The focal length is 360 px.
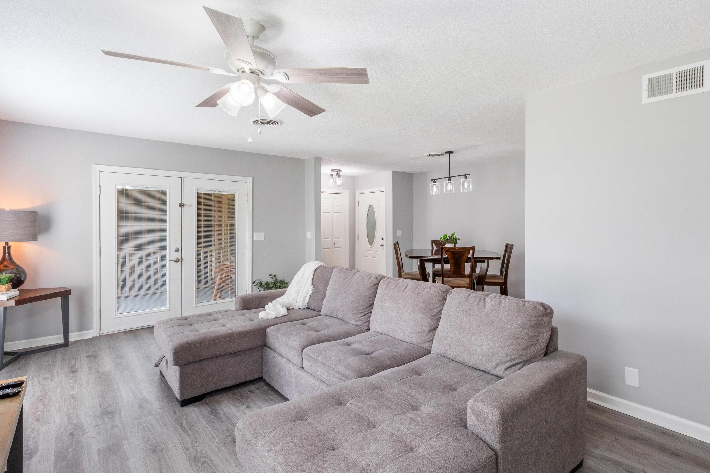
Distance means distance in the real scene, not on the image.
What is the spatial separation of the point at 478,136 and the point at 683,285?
276 centimetres

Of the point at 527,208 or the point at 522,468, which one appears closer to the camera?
the point at 522,468

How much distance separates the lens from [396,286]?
2.75 metres

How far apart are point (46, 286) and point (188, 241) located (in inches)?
58.5

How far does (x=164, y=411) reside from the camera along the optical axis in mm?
2564

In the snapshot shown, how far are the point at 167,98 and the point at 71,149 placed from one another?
195cm

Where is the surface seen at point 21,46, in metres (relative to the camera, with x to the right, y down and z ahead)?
(-1.99, -1.13, 2.26)

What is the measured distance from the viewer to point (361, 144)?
191 inches

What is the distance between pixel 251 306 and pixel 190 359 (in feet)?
3.27

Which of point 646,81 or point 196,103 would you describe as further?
point 196,103

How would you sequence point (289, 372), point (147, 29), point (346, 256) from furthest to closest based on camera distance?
point (346, 256) > point (289, 372) > point (147, 29)

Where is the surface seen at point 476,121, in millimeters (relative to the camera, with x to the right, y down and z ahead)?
(1293, -1214, 3797)

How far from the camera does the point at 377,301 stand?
9.36 ft

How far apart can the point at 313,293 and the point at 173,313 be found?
7.78ft

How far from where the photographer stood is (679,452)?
78.1 inches

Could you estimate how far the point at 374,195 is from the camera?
7.61 metres

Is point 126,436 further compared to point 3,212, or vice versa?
point 3,212

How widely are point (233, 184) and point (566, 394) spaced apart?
4717mm

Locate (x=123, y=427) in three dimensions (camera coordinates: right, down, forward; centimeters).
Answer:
(-148, 123, 237)

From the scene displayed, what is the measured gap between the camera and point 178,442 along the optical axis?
220cm

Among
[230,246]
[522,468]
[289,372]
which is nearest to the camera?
[522,468]

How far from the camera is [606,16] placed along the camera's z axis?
1859 millimetres

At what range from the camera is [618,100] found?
2.48m
